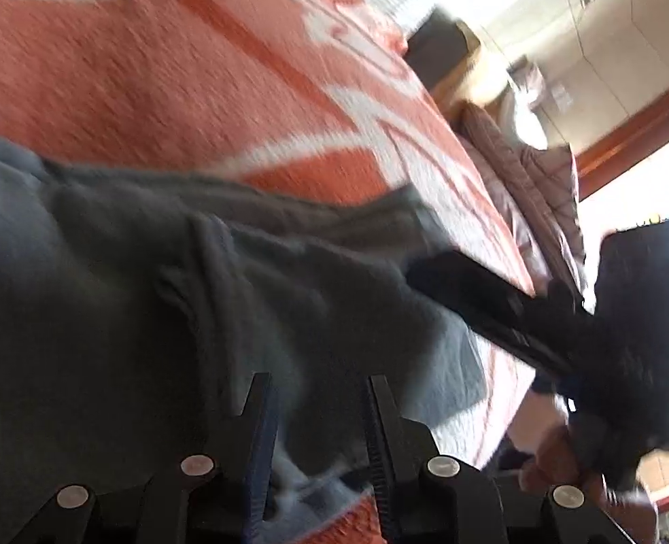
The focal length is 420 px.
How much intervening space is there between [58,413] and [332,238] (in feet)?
0.553

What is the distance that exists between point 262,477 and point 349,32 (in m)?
0.654

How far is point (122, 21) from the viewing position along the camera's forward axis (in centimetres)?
24.4

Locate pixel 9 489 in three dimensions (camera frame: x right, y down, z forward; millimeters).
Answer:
(-109, 73, 94)

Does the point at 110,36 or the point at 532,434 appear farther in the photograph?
the point at 532,434

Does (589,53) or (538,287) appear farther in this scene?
(589,53)

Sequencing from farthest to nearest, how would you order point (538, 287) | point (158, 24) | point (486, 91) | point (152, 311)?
point (486, 91)
point (538, 287)
point (158, 24)
point (152, 311)

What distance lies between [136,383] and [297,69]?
0.342 metres

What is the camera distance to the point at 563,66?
1.824m

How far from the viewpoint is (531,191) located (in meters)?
1.239

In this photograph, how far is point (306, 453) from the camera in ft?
0.536

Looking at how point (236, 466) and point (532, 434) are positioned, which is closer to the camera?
point (236, 466)

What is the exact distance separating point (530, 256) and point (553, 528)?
3.894 ft

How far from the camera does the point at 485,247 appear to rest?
0.551m

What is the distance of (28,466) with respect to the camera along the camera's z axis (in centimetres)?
10.3

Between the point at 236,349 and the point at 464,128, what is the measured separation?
1307mm

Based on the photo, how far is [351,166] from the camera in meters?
0.377

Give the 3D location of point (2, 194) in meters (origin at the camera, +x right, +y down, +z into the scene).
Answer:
(-0.132, -0.032, 0.126)

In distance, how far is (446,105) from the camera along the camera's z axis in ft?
3.883

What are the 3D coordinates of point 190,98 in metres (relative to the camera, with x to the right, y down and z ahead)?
(-0.097, -0.119, 0.257)

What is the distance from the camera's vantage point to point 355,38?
23.03 inches

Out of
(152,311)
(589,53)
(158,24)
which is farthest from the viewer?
(589,53)

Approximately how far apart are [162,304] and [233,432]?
94 millimetres
